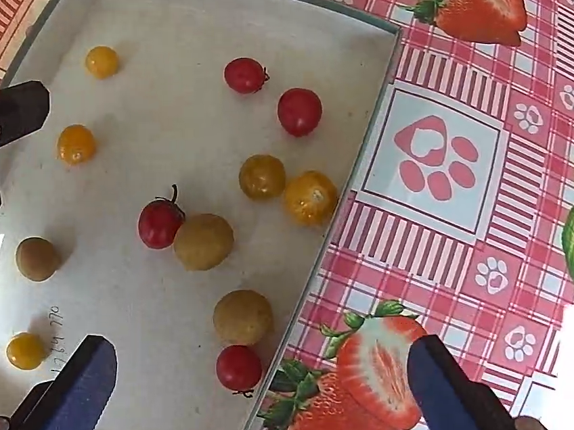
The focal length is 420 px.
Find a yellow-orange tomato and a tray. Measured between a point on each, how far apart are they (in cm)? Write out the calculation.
Yellow-orange tomato: pixel (310, 197), depth ≈ 18.4 cm
Tray: pixel (167, 121), depth ≈ 22.0 cm
Gap across the image ≈ 8.6 cm
Depth gap = 22.0 − 18.4 = 3.6 cm
Straight-line distance = √(gap across the image² + depth gap²) = √(8.6² + 3.6²) = 9.3 cm
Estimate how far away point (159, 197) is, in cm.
21.4
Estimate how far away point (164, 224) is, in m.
0.194
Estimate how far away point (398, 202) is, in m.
0.200
